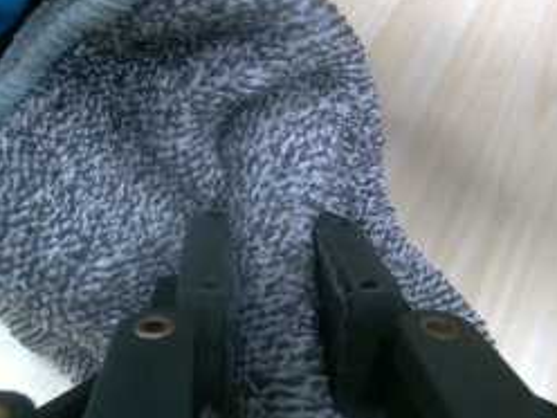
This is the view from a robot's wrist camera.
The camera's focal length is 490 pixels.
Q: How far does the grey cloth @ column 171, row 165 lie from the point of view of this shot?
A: 3.7 in
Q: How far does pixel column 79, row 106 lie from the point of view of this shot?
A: 3.5 in
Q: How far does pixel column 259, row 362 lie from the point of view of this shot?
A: 3.2 in
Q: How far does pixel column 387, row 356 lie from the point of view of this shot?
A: 2.9 in
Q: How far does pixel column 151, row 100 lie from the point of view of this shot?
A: 3.6 in
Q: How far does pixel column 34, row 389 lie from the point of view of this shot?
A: 3.9 in
